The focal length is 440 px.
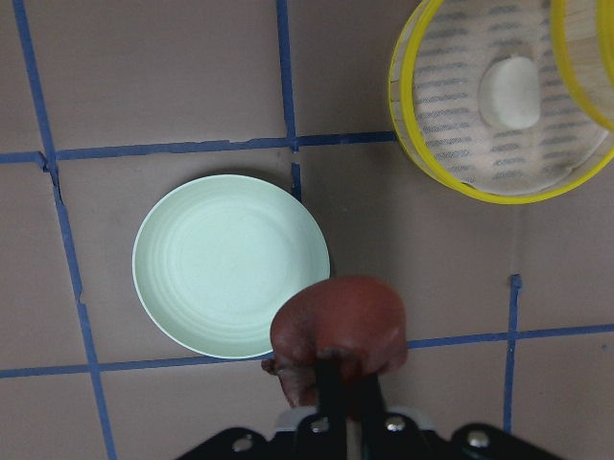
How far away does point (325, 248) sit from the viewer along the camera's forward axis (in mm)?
460

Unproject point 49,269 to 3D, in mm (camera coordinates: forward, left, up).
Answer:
(469, 275, -40)

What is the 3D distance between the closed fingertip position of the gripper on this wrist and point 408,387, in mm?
404

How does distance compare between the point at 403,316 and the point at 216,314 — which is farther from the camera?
the point at 216,314

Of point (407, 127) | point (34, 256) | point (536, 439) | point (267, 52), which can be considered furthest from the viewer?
point (536, 439)

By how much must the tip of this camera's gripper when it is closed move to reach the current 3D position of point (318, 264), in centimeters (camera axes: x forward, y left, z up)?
(30.8, 0.3, 2.3)

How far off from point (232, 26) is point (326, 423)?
39.7 centimetres

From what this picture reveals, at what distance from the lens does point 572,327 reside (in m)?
0.520

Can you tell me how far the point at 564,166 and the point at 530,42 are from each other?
124mm

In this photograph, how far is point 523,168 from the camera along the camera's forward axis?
43.9cm

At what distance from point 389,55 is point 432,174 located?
0.407 feet

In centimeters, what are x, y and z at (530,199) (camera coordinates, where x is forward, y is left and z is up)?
(41.7, -20.6, 3.0)

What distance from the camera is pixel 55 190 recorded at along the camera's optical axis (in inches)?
17.61

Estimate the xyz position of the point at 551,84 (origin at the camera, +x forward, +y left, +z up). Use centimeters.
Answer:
(42.1, -22.9, 14.0)

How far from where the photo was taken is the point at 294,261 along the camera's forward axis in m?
0.474

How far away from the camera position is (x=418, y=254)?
487mm

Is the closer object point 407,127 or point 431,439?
point 431,439

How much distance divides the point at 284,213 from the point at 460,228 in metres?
0.191

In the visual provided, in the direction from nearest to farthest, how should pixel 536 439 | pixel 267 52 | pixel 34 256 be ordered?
1. pixel 267 52
2. pixel 34 256
3. pixel 536 439

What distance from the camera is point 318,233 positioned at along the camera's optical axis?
1.484 ft

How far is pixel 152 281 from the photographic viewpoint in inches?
18.06

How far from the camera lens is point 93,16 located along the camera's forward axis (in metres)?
0.410

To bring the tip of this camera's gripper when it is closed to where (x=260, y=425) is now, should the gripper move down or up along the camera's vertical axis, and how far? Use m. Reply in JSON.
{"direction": "down", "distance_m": 0.175}

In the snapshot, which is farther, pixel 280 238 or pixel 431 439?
pixel 280 238

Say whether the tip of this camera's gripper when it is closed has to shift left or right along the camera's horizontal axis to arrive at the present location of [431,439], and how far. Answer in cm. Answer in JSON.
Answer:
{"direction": "right", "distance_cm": 1.9}

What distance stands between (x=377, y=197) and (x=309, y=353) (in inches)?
12.91

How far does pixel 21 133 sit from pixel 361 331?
42.8 centimetres
